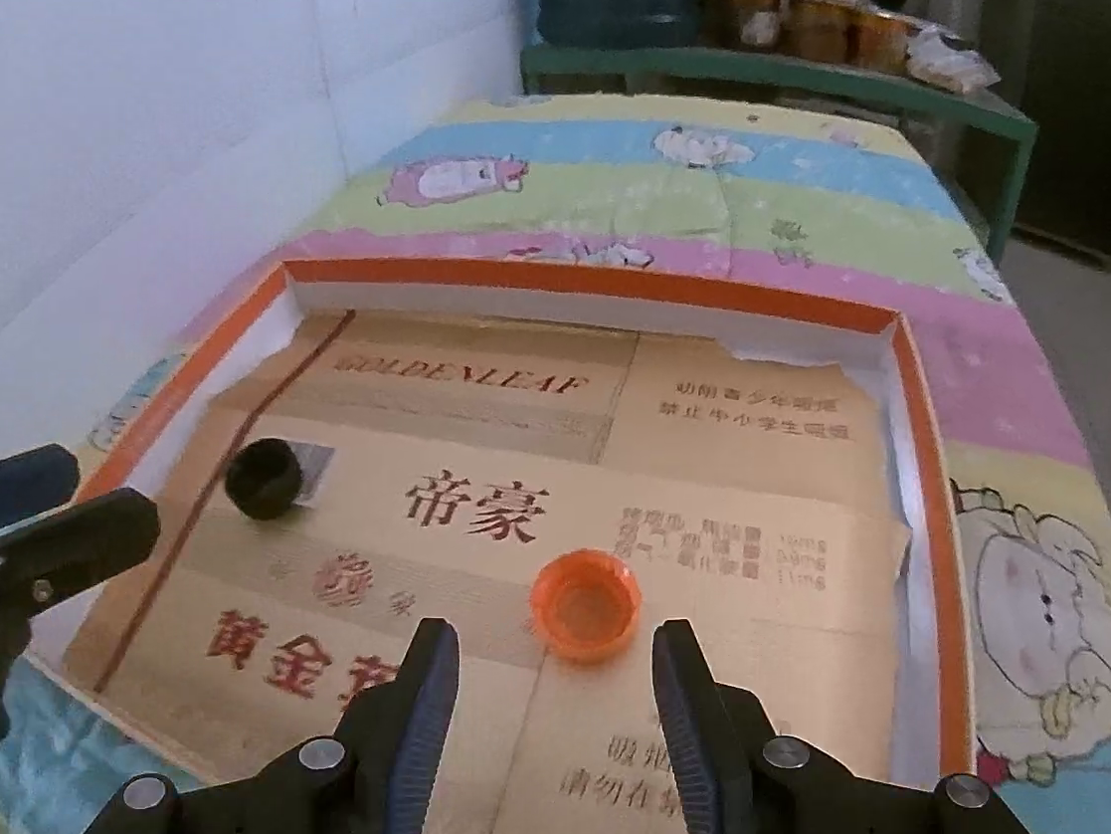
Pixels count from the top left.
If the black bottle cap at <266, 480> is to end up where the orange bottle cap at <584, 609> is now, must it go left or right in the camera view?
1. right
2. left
1.
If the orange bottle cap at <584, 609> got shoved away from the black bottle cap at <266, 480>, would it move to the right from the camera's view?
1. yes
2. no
1.
